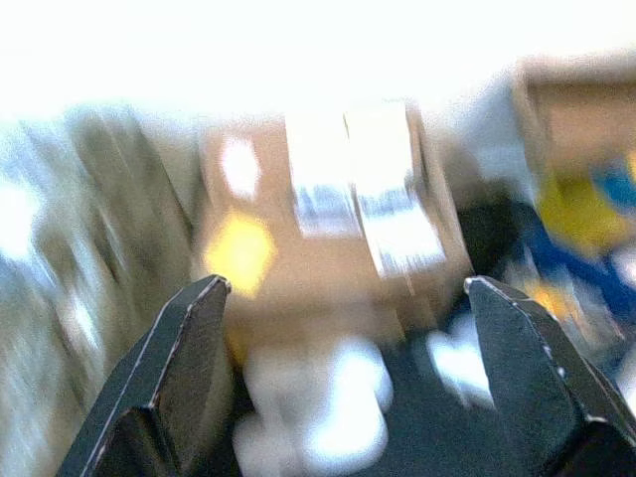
Quick one: depth of the spot at <306, 101>?
Options: 25 inches | 12 inches
25 inches
Which is farther away in this picture, the spot at <406, 186> or the spot at <101, 229>?
Options: the spot at <101, 229> | the spot at <406, 186>
the spot at <406, 186>
Which of the spot at <514, 403> and the spot at <389, 256> is at the front, depth-wise?
Options: the spot at <514, 403> | the spot at <389, 256>
the spot at <514, 403>
Give the depth of the spot at <454, 241> relative to the camera.
Options: 25 inches | 14 inches
25 inches
